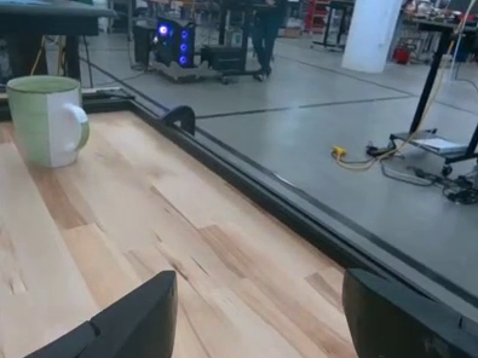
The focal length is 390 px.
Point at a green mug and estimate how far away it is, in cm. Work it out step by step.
Position in the image: (50, 119)
Edge pixels: (40, 76), (60, 166)
Size in the image = sqrt((60 - 40)^2 + (166 - 76)^2) = 92 px
True size: about 11.8 cm
Depth = focal length * true size / size in the image = 390 * 11.8 / 92 = 50.0 cm
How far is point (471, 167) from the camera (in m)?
3.015
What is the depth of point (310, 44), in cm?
684.0
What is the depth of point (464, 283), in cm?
181.4
